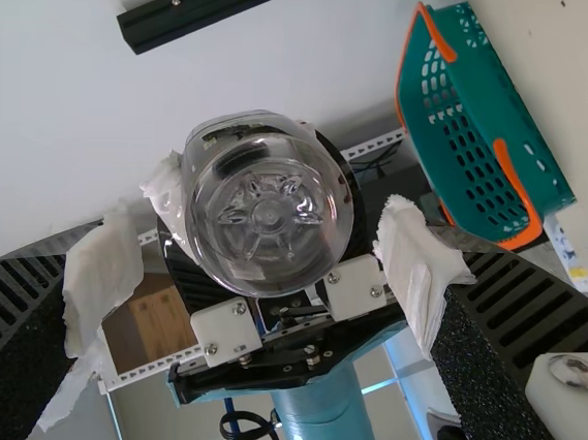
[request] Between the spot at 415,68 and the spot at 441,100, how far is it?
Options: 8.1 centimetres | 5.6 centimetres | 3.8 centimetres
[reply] 8.1 centimetres
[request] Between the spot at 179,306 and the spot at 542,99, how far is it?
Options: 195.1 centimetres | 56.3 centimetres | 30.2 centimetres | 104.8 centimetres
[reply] 104.8 centimetres
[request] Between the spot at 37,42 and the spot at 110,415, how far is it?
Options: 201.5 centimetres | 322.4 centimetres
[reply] 201.5 centimetres
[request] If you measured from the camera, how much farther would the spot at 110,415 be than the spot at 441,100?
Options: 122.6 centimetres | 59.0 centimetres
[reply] 122.6 centimetres
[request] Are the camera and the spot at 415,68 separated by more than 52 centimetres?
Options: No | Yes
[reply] Yes
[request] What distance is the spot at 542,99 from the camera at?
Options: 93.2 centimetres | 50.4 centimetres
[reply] 50.4 centimetres
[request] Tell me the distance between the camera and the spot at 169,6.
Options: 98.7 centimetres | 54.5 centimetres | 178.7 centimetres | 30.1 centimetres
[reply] 54.5 centimetres
